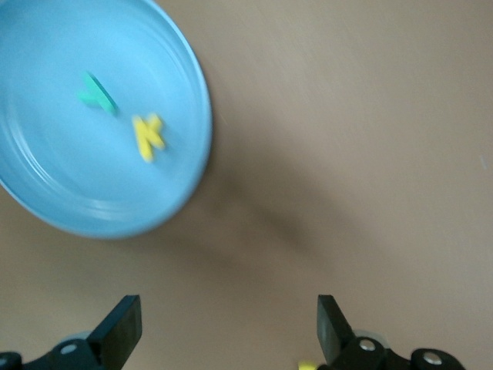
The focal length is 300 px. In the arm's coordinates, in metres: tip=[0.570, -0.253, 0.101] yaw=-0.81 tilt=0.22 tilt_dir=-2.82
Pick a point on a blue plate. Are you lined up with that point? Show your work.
Blue plate: pixel (62, 177)
Spot straight below the gripper: (248, 224)
Gap right in the picture ≈ -0.162 m
Gap up in the picture ≈ 0.044 m
Picture right, in the arm's axes = (cos(yaw), sin(yaw)) = (cos(-0.81), sin(-0.81)) = (0.689, -0.724)
Picture up, in the arm's axes = (-sin(yaw), cos(yaw)) = (0.724, 0.689)
Move = gap right × picture right + gap up × picture up = -0.162 × (0.689, -0.724) + 0.044 × (0.724, 0.689) = (-0.080, 0.148) m
Target = tip + move = (0.570, -0.253) + (-0.080, 0.148) = (0.490, -0.105) m
Distance to move = √((-0.080)² + 0.148²) = 0.168 m
Lined up (within 0.02 m)? 0.168 ≥ 0.02, so no
